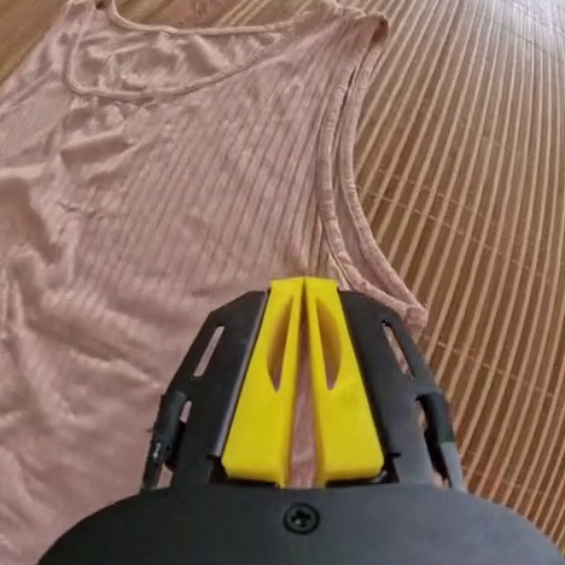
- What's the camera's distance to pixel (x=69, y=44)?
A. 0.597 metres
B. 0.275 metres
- B
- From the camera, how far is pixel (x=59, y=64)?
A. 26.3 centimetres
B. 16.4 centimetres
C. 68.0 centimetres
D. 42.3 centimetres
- A
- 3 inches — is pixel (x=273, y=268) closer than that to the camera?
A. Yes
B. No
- B
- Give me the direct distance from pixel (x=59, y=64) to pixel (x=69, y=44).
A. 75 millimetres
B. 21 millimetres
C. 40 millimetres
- C
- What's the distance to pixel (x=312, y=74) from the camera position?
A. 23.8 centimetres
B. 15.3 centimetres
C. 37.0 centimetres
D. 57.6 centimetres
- A
